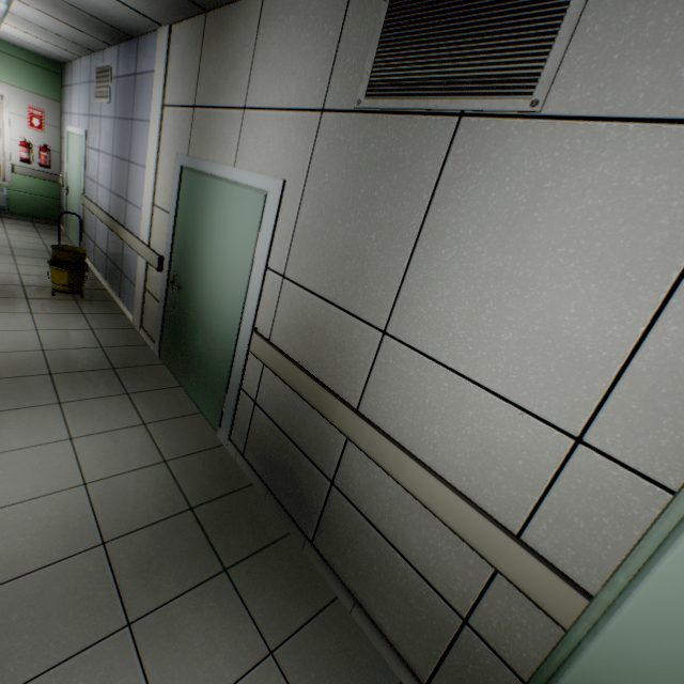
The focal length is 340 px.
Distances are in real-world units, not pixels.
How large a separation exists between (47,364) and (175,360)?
1118mm

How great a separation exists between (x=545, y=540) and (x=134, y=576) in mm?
2050

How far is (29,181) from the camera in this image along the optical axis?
748 cm

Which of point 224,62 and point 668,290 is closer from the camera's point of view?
point 668,290

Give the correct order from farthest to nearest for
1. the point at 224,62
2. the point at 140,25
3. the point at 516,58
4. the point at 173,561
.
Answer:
the point at 140,25, the point at 224,62, the point at 173,561, the point at 516,58

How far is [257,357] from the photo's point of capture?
98.4 inches

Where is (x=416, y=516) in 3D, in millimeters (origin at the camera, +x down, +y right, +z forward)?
(860, 365, 1683)

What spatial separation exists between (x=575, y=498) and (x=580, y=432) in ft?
0.80

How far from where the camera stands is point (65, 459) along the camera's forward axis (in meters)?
2.40

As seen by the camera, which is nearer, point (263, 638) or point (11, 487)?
point (263, 638)

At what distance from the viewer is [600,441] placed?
1162 millimetres

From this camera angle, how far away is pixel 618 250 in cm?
111

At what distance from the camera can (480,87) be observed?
4.48 feet

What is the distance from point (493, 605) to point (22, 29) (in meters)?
8.86

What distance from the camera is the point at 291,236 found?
2.24 m

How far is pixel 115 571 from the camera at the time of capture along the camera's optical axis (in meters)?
1.86

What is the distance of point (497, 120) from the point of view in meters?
1.34

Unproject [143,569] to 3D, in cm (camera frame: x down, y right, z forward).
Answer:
(127, -110, 191)

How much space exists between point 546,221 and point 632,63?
1.61 feet

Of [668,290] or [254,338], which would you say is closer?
[668,290]

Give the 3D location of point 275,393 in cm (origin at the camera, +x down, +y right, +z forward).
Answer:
(37, -48, 245)

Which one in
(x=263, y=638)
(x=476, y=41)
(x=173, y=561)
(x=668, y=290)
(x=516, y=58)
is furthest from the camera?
(x=173, y=561)

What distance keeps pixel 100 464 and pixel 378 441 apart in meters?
2.06
